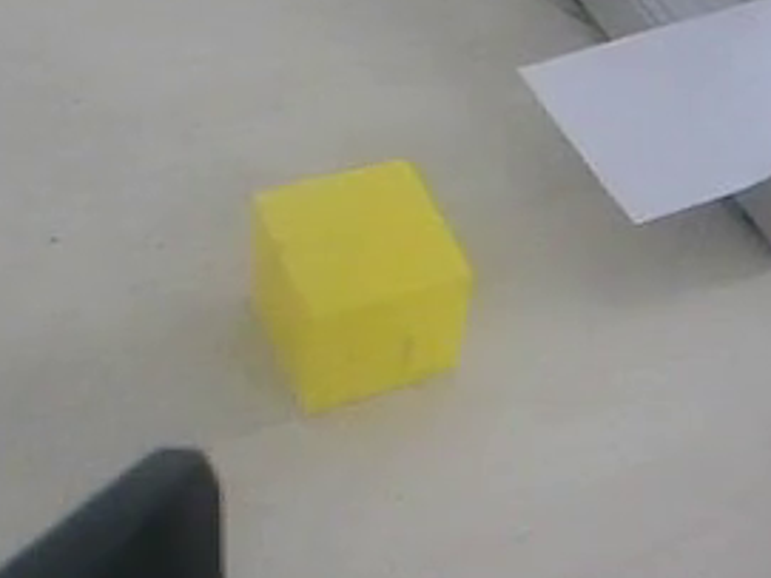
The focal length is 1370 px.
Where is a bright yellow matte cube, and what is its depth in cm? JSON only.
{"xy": [365, 277], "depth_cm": 47.5}
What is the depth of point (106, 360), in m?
0.508
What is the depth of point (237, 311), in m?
0.532
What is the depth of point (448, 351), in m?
0.515
